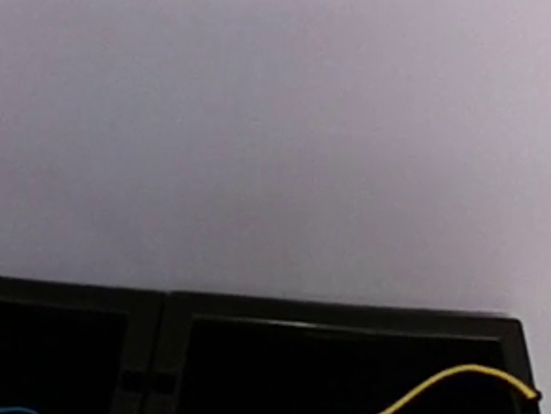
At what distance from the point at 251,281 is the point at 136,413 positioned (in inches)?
2.34

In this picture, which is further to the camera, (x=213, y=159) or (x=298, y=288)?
(x=298, y=288)

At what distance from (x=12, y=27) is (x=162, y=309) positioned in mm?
100

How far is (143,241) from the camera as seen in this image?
0.655 feet

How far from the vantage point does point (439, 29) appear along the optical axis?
147 millimetres

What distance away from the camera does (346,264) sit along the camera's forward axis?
203 mm

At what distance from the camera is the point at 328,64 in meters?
0.155

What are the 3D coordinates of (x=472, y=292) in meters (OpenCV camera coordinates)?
(0.067, 0.029, 0.209)

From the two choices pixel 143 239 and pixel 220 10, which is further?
pixel 143 239

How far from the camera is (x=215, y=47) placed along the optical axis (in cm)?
15.3

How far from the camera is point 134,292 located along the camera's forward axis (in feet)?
0.675

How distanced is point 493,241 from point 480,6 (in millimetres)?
80

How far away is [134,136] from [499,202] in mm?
107

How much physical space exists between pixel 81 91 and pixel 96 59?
0.036ft

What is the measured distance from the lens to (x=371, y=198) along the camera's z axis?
18.3cm

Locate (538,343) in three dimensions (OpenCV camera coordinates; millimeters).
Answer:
(101, 51, 227)

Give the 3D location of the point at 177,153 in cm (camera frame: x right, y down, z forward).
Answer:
(-2.7, -1.5, 17.6)

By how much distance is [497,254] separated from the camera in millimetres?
197

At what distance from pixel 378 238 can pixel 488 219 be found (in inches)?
1.34

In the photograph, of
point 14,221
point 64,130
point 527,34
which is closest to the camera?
point 527,34

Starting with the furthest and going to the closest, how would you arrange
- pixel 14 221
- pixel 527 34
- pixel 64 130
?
pixel 14 221 > pixel 64 130 > pixel 527 34

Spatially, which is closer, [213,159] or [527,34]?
[527,34]

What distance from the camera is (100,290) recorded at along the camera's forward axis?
20.5cm
